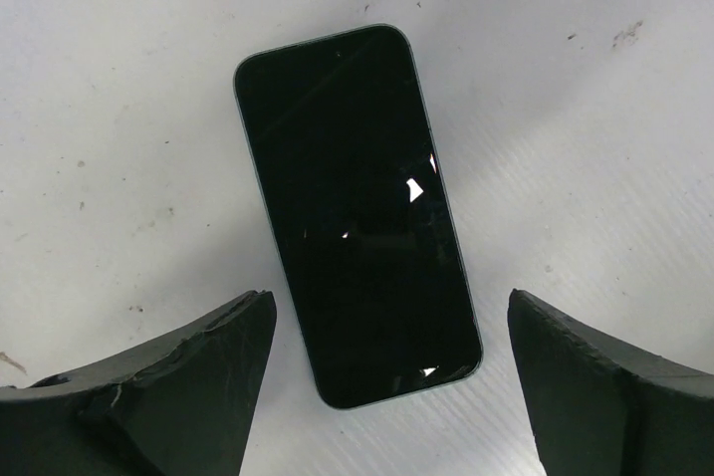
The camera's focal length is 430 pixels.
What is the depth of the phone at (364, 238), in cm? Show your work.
True span ≈ 14.7 cm
Endpoints: (315, 40), (404, 394)
Span in the image = √((404 - 315)² + (394 - 40)²) = 365 px
Depth = focal length × true span / span in the image = 430 × 14.7 / 365 = 17.3 cm
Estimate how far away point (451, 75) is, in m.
0.179
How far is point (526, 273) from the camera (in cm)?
18.7
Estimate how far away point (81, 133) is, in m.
0.171
